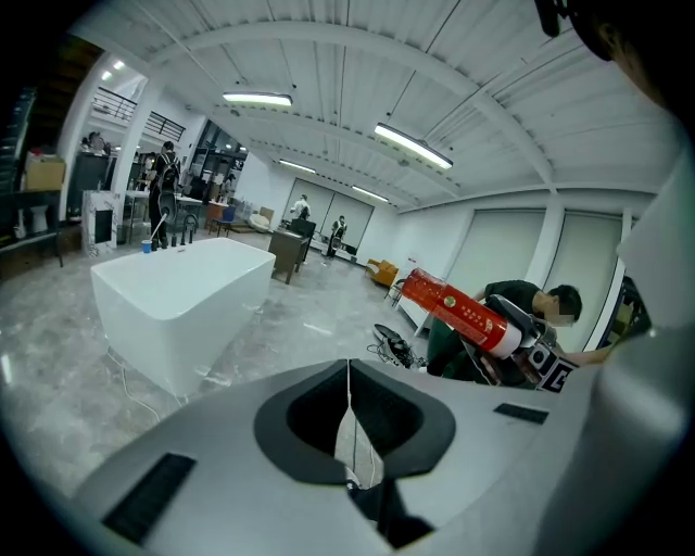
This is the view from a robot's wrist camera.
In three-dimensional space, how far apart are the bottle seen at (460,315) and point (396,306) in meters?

3.43

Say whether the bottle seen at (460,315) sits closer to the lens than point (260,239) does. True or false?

True

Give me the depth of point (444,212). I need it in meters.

3.44

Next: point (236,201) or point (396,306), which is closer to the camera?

point (396,306)

